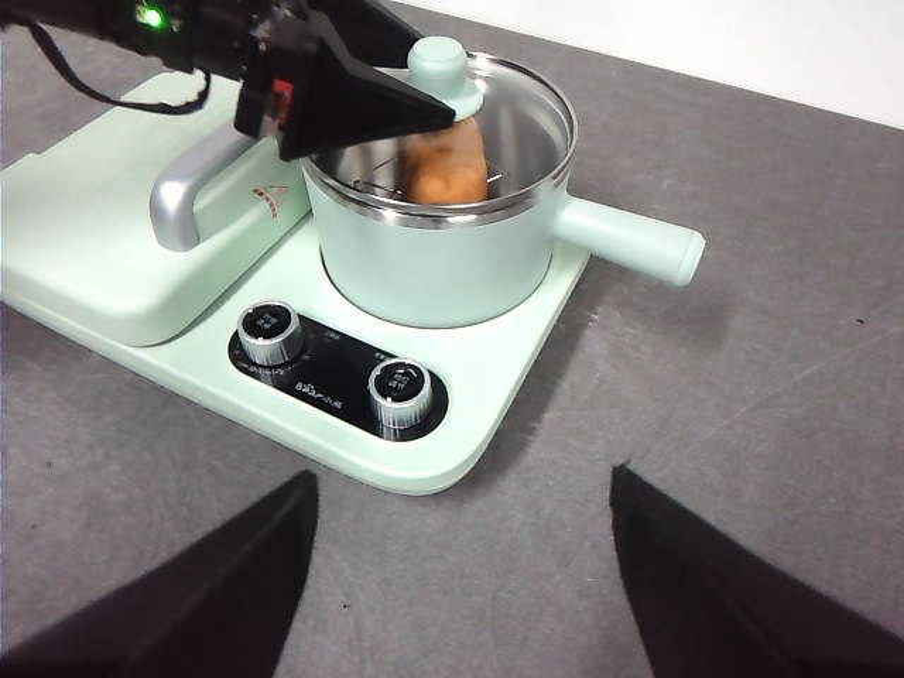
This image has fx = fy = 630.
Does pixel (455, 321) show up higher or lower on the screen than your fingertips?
In the 2D image, pixel (455, 321) appears higher than the fingertips.
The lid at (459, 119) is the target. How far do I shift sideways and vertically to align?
You'd go 0.2 cm to the left and 5.7 cm up.
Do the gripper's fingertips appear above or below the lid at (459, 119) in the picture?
In the picture, the gripper's fingertips are below the lid at (459, 119).
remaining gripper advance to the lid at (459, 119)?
Close to 25.3 cm.
